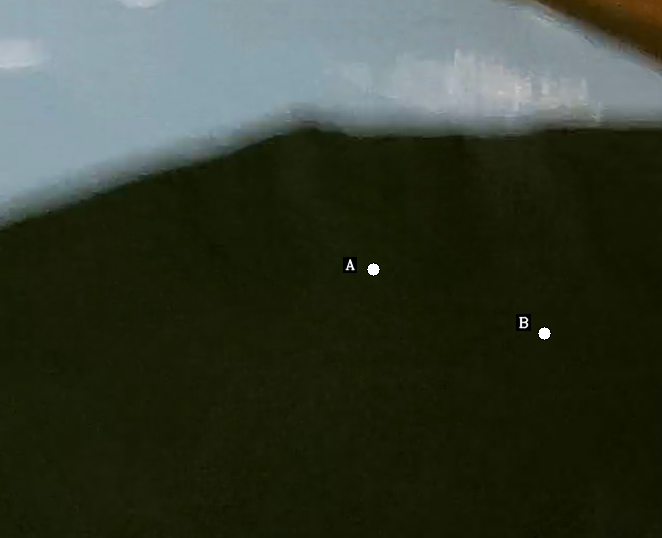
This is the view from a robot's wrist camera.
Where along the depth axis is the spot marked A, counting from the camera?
29.0 cm
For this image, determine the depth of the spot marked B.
27.6 cm
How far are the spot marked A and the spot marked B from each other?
6.8 cm
